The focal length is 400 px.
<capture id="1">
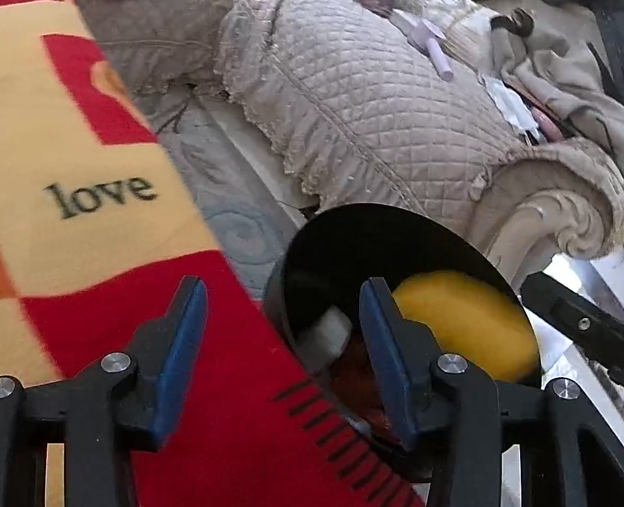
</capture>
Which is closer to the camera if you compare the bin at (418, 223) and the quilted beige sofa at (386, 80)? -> The bin
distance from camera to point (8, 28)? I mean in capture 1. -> 23.3 cm
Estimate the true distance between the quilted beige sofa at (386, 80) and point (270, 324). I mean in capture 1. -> 66.8 cm
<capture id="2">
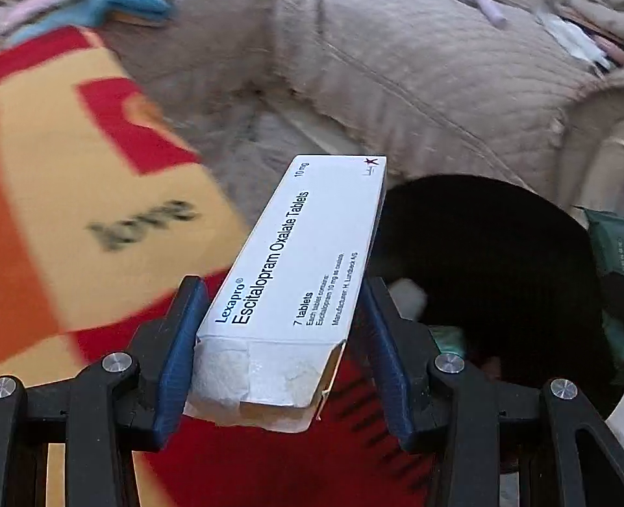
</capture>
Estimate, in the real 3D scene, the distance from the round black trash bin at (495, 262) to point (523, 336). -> 6.7 cm
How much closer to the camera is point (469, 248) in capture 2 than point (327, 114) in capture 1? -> 52.0 cm
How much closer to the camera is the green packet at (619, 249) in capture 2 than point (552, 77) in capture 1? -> 69.1 cm
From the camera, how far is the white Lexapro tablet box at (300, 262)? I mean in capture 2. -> 12.3 cm
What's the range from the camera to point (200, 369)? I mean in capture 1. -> 15.5 cm
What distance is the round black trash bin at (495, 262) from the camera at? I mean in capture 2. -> 30.6 cm
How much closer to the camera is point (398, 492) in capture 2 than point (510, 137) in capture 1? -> 60.6 cm
